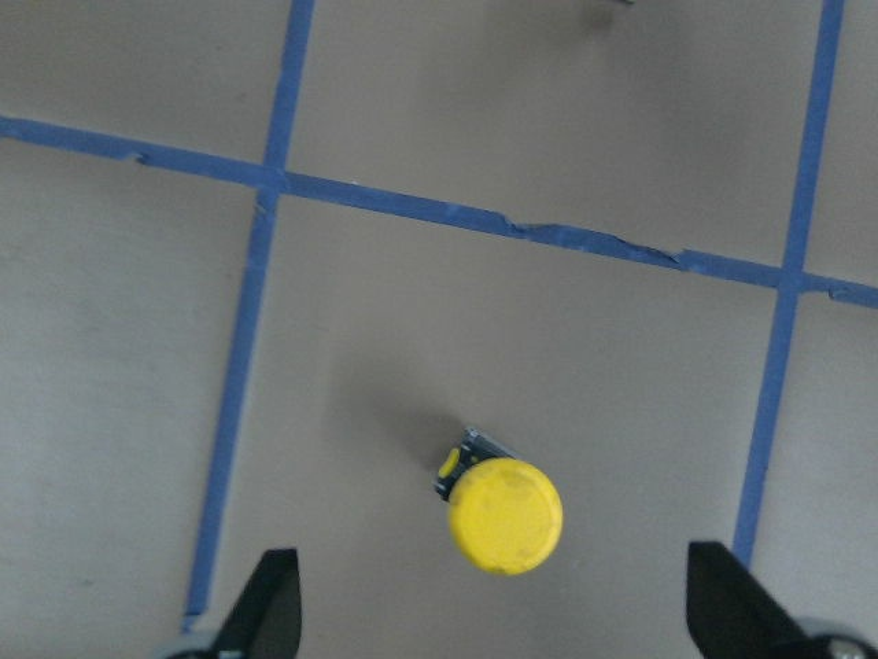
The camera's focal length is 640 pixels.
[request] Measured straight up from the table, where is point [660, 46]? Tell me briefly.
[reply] Its height is 0.0 cm.
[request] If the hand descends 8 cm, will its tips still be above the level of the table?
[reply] Yep
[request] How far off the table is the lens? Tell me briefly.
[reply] The camera is at 28.7 cm.
